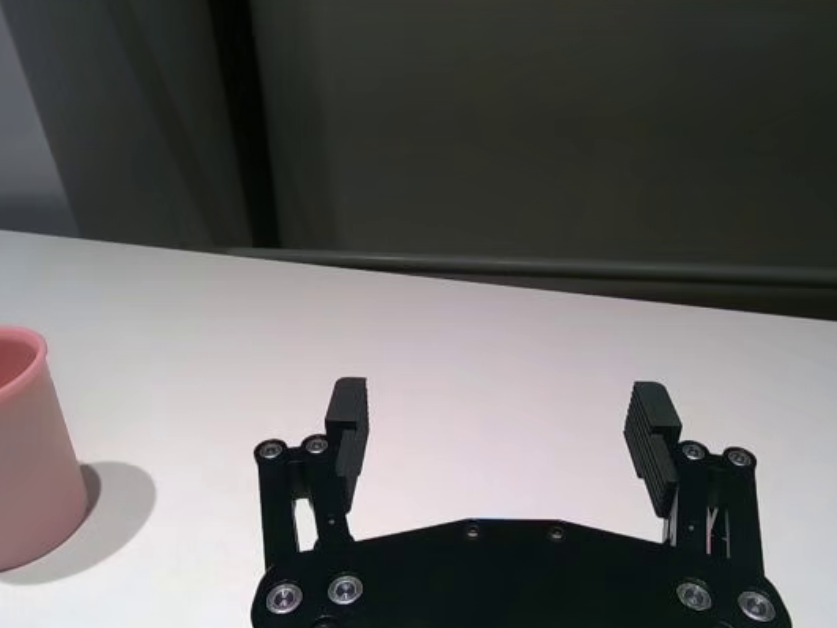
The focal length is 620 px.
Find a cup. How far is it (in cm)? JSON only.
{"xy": [18, 488], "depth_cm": 25.0}
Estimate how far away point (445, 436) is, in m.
0.34
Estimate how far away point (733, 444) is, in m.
0.33
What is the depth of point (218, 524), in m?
0.28
